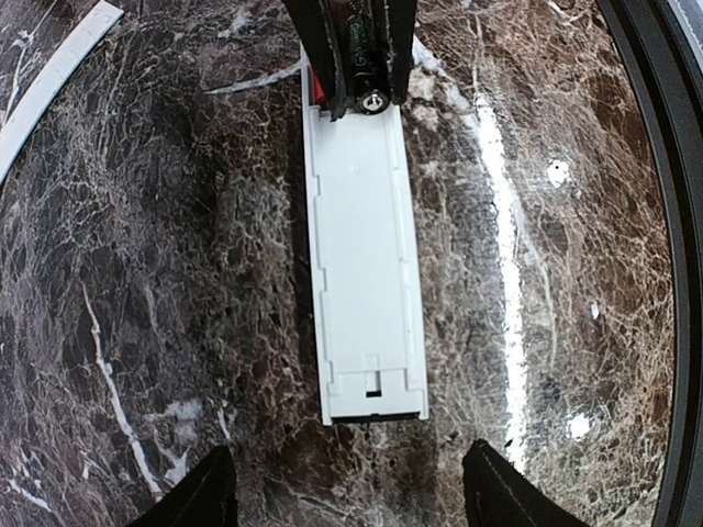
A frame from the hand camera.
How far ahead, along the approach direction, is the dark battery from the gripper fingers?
1.5 in
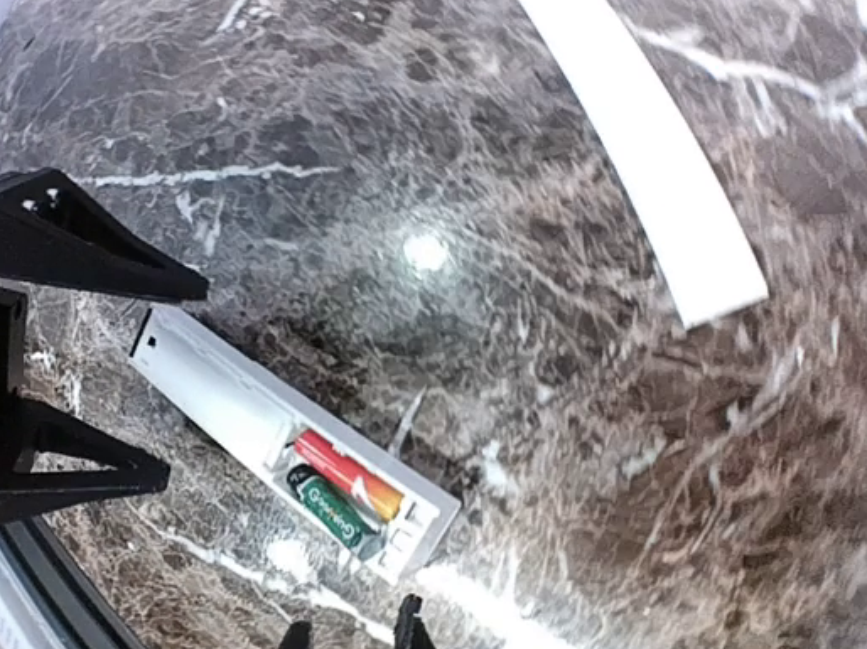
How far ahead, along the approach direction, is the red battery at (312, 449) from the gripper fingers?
3.8 in
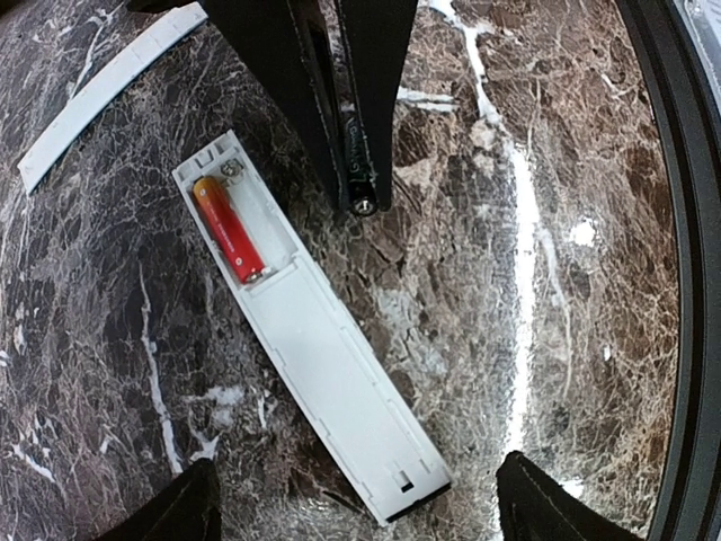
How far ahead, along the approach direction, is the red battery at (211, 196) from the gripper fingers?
2.7 in
